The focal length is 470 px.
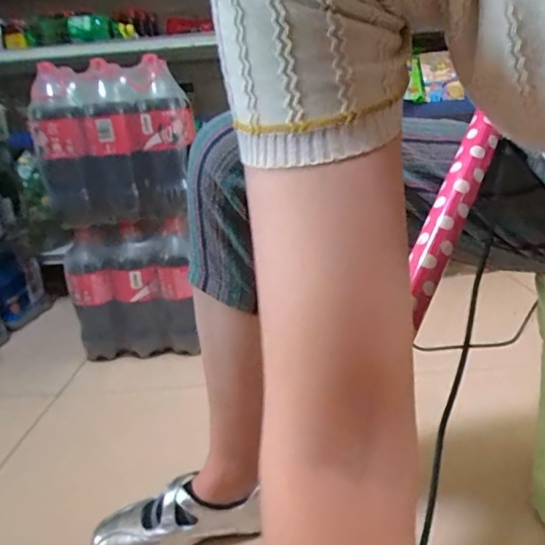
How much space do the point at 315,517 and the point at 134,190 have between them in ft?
3.071

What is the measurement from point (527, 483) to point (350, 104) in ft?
2.300

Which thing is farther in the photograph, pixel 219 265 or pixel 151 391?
pixel 151 391

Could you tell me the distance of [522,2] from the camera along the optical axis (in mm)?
178

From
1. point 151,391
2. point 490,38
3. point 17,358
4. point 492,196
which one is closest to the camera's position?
point 490,38

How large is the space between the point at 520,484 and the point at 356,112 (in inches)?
27.31

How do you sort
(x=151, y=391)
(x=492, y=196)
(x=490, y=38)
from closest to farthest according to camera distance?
1. (x=490, y=38)
2. (x=492, y=196)
3. (x=151, y=391)

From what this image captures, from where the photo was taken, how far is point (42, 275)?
141.6 cm

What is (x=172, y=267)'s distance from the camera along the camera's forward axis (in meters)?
1.074

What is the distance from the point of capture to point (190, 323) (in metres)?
1.110

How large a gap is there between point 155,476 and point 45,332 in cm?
63.8

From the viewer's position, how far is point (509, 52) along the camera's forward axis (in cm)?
19.8

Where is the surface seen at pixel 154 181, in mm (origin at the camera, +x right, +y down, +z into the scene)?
(-251, -195, 1005)

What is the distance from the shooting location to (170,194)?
1.029 meters

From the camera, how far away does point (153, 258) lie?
1063 millimetres

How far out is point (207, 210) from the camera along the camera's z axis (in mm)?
478

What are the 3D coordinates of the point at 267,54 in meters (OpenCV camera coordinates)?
(-0.002, -0.096, 0.208)

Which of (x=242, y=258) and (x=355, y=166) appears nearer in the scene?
(x=355, y=166)

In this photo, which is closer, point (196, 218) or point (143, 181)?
point (196, 218)

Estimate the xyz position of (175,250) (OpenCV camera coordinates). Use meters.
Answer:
(-0.222, -0.050, 1.079)

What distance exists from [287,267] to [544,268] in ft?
1.306

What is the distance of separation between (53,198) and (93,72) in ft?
0.991

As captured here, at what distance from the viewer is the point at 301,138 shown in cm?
21.0
